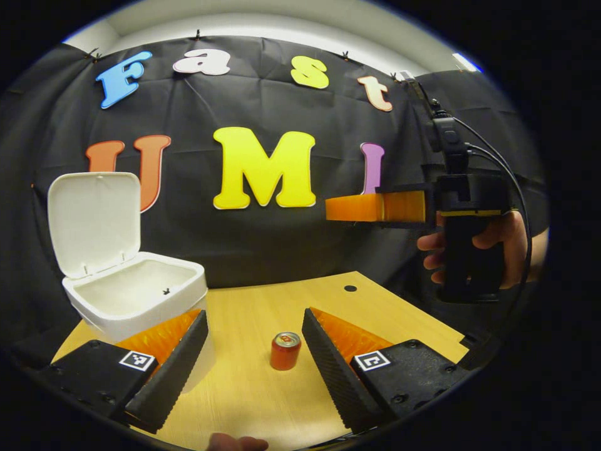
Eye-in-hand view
Taking 50 centimetres as the threshold, is point (297, 173) beyond it from the camera?
[1] No
[2] Yes
[2]
At what distance from the camera does point (277, 225) appear?
[1] 19.5 centimetres
[2] 67.4 centimetres
[3] 36.3 centimetres
[2]
Camera-to-point (213, 174) range?
[1] 15.0 centimetres
[2] 56.0 centimetres
[3] 107.9 centimetres
[4] 29.0 centimetres
[2]
Point (207, 91) is how far from point (330, 335)?
[1] 412.6 centimetres
[2] 237.7 centimetres
[3] 136.9 centimetres
[4] 78.8 centimetres
[4]
which is deeper point (334, 253) or point (280, 180)
[1] point (334, 253)
[2] point (280, 180)
[1]
